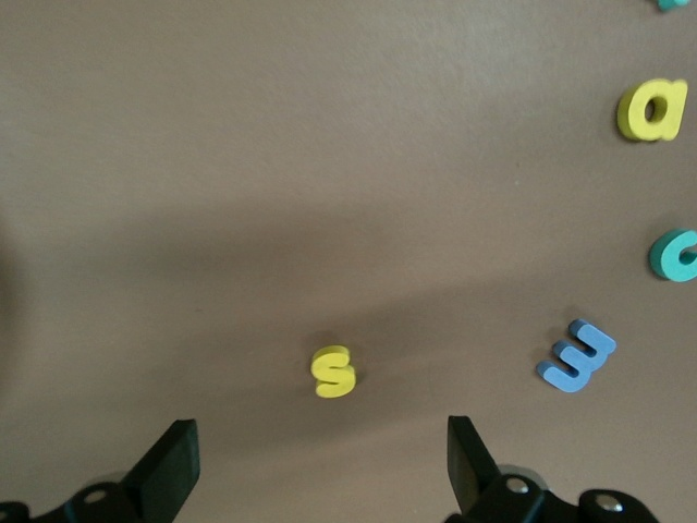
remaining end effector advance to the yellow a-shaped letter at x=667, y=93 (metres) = 0.03
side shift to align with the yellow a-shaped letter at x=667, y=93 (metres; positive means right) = 0.15
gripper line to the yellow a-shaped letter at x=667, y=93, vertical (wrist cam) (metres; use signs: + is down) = -0.14
